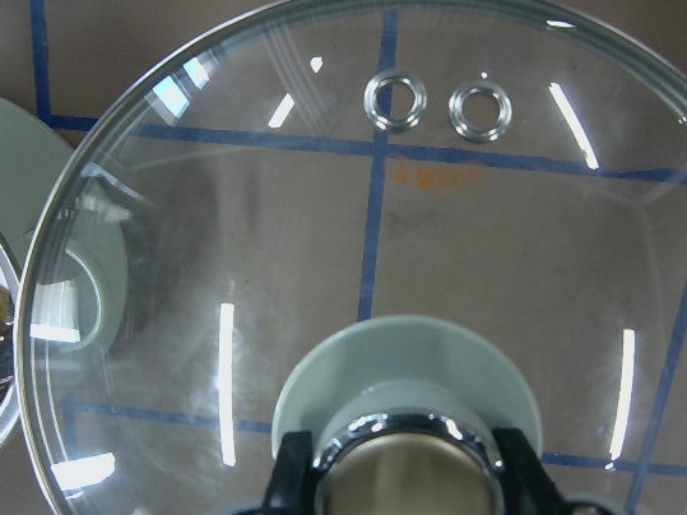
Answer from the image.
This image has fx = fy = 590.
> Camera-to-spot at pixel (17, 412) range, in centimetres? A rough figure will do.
34 cm
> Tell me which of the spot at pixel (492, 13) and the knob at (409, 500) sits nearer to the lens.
the knob at (409, 500)
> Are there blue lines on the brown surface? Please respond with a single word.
Yes
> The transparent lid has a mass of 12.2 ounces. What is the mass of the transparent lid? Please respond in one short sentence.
The mass of the transparent lid is 12.2 ounces.
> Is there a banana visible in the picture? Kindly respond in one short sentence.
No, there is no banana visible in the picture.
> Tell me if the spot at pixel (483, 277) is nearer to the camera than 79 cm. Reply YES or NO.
YES
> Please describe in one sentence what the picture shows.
The picture shows a close view of a transparent lid with a rounded knob above a brown surface marked with blue lines, with pale round dishware visible beneath and beside it.
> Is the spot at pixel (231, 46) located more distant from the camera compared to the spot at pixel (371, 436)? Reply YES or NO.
YES
